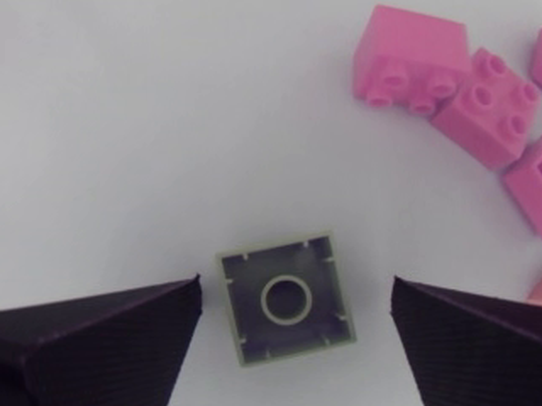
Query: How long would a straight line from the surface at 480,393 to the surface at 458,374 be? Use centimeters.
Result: 1.0
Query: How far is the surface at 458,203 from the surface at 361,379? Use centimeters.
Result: 7.0
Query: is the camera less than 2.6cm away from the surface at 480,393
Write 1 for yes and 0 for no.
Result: 0
